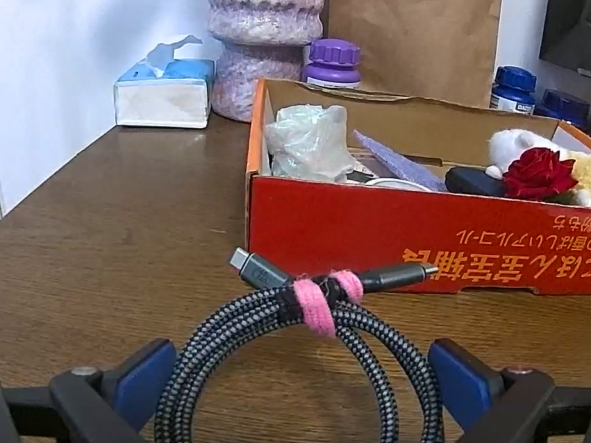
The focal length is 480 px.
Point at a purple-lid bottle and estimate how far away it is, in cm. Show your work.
Location: (332, 59)
Edge pixels: (305, 61), (359, 63)
Span in the image = √((359 - 305)² + (63 - 61)²) = 54 px
Actual span ≈ 5.6 cm
Depth = focal length × actual span / span in the image = 480 × 5.6 / 54 = 49.8 cm
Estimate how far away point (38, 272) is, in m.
0.261
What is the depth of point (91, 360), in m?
0.210
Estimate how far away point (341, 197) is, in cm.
24.3
